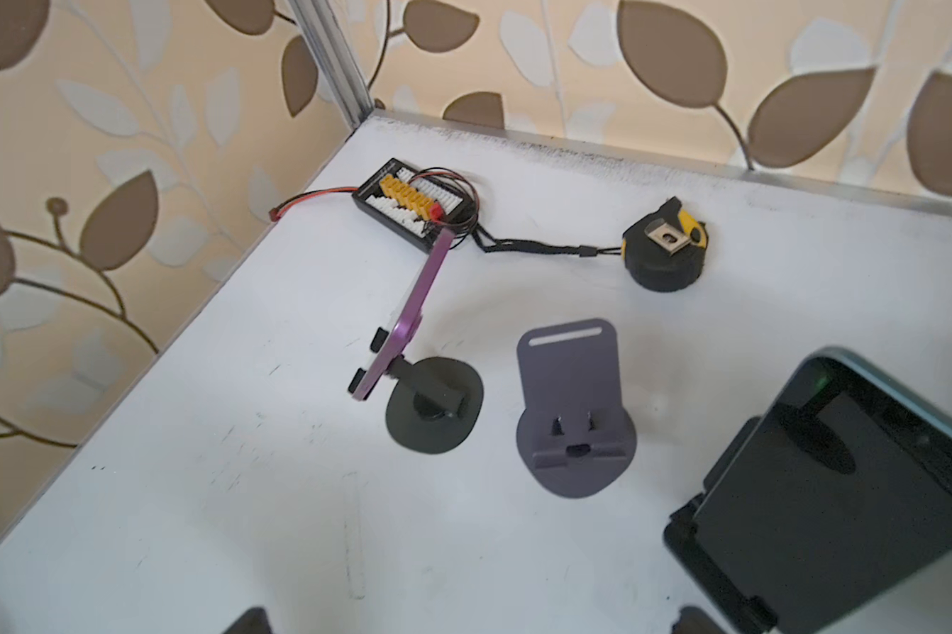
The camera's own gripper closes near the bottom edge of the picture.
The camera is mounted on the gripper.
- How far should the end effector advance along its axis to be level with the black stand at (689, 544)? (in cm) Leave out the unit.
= 15.1
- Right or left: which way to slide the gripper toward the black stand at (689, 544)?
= right
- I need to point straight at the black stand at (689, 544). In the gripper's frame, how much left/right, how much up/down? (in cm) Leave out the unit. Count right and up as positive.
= [13.5, -13.9]
